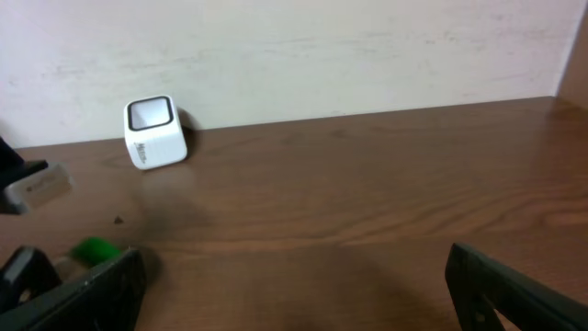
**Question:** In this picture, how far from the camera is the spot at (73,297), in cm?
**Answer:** Roughly 7 centimeters.

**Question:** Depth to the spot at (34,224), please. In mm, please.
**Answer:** Depth: 394 millimeters.

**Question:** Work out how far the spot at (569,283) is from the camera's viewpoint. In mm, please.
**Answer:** About 249 millimeters from the camera.

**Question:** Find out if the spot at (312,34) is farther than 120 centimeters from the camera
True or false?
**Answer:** false

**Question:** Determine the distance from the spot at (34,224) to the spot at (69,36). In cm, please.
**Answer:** 33 centimeters or so.

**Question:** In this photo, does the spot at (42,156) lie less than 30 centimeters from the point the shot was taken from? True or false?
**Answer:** false

